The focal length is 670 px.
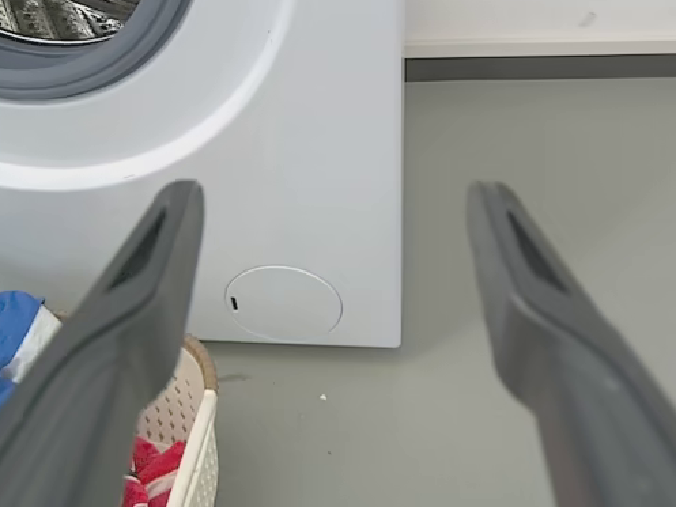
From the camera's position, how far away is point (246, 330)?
69.3cm

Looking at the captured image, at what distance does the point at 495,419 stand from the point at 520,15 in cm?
65.9

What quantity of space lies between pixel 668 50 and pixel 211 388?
91.0cm

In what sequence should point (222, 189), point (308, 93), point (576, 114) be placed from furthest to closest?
point (576, 114) > point (222, 189) > point (308, 93)

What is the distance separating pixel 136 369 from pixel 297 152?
1.485 feet

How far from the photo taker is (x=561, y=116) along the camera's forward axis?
1029mm

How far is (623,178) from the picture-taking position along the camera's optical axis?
914 millimetres

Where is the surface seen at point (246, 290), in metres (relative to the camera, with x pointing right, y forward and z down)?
(-0.088, 0.648, 0.034)

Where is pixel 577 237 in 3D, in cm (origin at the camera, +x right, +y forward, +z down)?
(29.2, 83.7, -2.1)

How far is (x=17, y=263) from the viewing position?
64.9 cm

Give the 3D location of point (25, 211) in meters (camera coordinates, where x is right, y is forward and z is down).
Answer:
(-0.284, 0.600, -0.038)

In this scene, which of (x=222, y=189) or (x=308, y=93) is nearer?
(x=308, y=93)

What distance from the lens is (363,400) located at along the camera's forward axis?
0.690 metres

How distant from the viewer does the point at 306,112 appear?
502mm

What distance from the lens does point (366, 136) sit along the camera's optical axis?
20.27 inches

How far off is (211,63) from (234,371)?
0.347 meters

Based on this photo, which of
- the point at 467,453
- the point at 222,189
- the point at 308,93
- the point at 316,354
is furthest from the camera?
the point at 316,354

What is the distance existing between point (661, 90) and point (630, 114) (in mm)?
100

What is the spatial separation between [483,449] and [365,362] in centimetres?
14.5

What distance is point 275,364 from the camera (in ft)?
2.385

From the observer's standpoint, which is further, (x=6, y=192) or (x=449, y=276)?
(x=449, y=276)

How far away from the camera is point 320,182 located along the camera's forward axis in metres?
0.550
